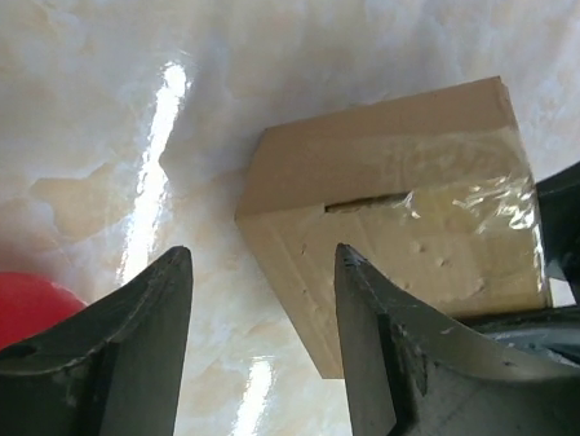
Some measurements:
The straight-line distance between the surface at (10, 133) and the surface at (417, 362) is 157 millimetres.
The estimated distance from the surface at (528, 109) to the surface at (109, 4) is 289 millimetres.
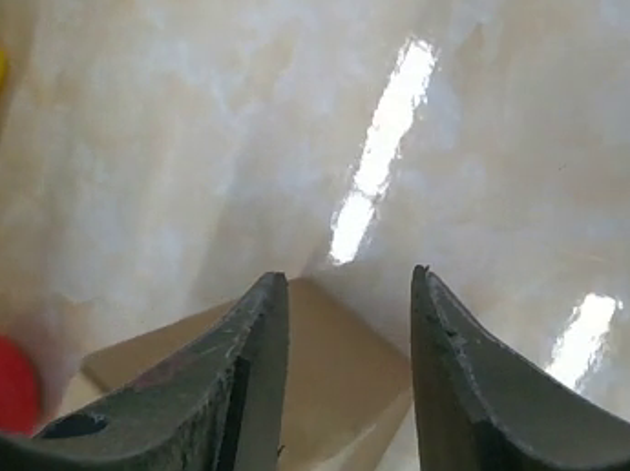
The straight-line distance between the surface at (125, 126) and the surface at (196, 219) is 55 millimetres.
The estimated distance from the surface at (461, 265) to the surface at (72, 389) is 122 millimetres.
